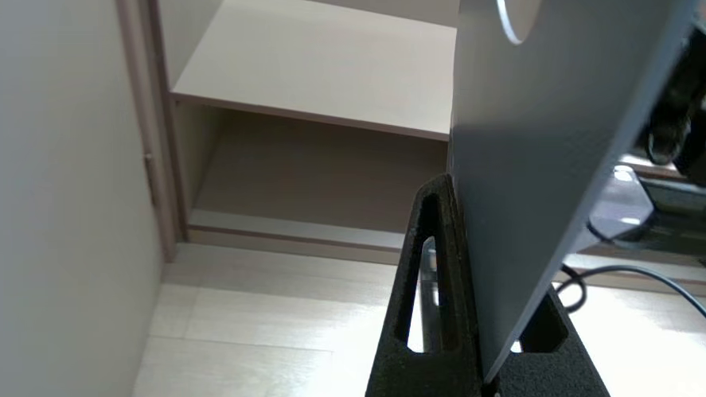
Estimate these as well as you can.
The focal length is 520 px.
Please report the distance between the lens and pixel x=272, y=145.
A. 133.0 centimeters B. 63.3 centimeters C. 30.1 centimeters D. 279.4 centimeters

A.

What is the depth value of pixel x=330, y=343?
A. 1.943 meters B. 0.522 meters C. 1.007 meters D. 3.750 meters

C.

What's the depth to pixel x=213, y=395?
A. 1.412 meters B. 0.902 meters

B.

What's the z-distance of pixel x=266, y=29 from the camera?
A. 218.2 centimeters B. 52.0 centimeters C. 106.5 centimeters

C.

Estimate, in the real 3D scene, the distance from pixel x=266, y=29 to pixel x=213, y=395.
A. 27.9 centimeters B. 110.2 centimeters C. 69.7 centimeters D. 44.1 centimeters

C.

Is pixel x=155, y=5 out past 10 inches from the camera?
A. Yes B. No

A.

